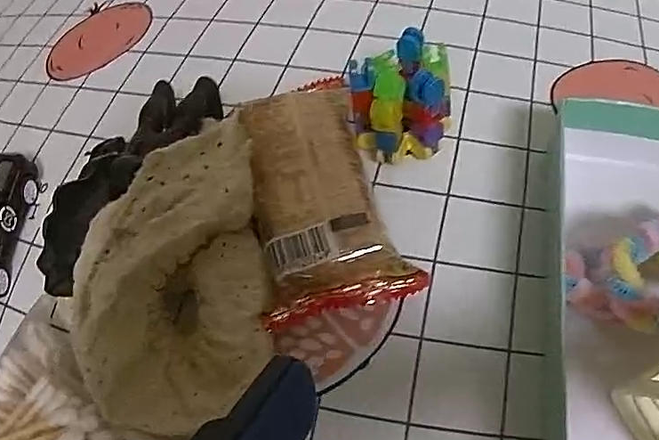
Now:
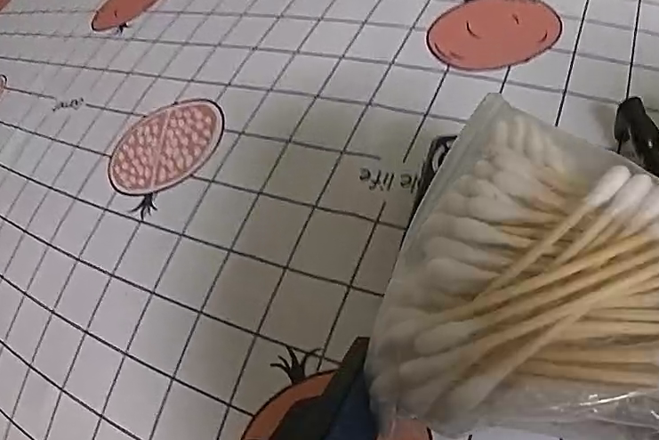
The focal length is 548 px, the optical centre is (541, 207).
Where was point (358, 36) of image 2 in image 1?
[10, 58]
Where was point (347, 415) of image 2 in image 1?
on the gripper
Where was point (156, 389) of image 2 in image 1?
out of view
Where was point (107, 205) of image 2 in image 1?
out of view
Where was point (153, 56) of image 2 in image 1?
out of view
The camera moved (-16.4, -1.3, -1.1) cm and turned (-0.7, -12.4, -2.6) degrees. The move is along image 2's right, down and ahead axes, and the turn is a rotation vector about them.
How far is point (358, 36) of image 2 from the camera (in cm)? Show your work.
Same point in image 1: (10, 58)
Lens distortion: too large to triangulate
Depth by eye ~ 27.0 cm
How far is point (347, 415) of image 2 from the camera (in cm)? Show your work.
Same point in image 1: it moves with the camera, so can't triangulate
Depth by eye ~ 8.6 cm
